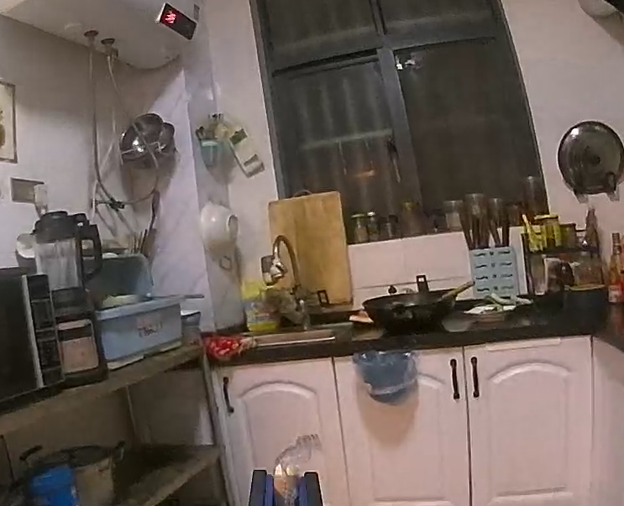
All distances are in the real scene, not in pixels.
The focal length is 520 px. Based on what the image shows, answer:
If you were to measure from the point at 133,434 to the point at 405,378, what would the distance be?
103.0 centimetres

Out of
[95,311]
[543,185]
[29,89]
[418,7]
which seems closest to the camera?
[95,311]

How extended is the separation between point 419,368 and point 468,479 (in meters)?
0.40

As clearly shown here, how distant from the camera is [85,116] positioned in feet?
5.87

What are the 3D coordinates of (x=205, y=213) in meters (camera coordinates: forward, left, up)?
(2.028, 0.420, 0.164)

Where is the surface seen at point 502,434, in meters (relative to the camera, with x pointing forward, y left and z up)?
(1.444, -0.598, -0.535)

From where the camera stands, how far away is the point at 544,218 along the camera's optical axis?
6.214ft

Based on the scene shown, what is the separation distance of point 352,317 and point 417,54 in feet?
4.11

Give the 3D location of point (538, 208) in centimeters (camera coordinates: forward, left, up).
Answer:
(196.1, -91.6, 21.4)

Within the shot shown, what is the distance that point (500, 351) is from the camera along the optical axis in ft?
4.77

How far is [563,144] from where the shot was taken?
1873mm

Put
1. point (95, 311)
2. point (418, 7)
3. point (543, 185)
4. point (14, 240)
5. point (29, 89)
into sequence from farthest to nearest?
point (418, 7)
point (543, 185)
point (29, 89)
point (14, 240)
point (95, 311)

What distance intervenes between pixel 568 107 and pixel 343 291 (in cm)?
124.8

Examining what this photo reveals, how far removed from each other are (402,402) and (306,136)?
1.36m

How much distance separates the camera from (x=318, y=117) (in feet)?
7.83

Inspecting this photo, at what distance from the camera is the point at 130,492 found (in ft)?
4.15

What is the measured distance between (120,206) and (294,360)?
925mm

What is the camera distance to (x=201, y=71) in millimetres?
2198

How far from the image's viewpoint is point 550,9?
6.367 feet

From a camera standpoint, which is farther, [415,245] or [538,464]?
[415,245]

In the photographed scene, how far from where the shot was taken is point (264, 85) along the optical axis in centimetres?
229.1

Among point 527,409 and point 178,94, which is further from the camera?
point 178,94

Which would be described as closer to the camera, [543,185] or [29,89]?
[29,89]
